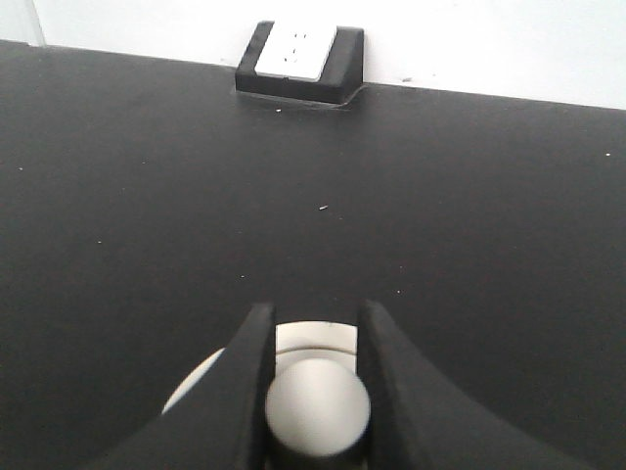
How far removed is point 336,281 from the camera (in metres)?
0.327

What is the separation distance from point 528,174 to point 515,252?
12.0 centimetres

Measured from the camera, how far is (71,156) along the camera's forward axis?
0.493 metres

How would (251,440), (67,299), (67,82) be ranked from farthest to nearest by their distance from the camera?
(67,82)
(67,299)
(251,440)

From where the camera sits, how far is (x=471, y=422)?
0.070m

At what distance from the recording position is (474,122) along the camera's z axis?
53.5 cm

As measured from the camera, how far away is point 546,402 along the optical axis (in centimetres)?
24.7

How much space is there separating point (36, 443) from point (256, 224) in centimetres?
20.2

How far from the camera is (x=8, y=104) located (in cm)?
61.6

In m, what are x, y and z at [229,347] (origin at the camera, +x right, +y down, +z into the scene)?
(-0.017, 0.026, 0.096)

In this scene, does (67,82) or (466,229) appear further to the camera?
(67,82)

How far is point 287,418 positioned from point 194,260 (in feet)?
0.886

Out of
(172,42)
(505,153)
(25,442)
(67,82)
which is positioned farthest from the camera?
(172,42)

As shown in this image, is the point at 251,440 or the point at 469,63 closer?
the point at 251,440

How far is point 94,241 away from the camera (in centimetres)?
37.1

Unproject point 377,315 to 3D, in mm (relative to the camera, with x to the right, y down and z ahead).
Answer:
(14, 22, 109)

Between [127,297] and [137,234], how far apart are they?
0.234ft

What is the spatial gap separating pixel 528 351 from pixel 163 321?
21.5cm

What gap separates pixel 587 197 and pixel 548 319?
6.39 inches

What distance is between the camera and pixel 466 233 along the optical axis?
36.8cm

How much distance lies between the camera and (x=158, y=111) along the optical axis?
0.585 m

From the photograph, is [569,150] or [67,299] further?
[569,150]

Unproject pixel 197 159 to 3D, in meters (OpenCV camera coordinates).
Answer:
(-0.115, -0.059, 0.480)
